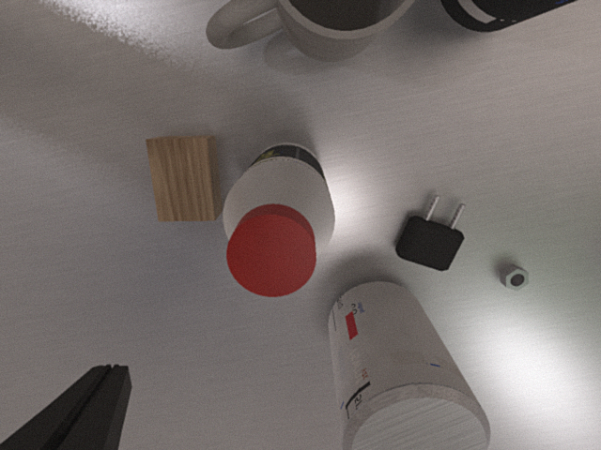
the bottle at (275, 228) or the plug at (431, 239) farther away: The plug
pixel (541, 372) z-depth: 29 cm
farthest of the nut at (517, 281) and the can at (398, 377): The nut
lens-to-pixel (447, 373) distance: 18 cm
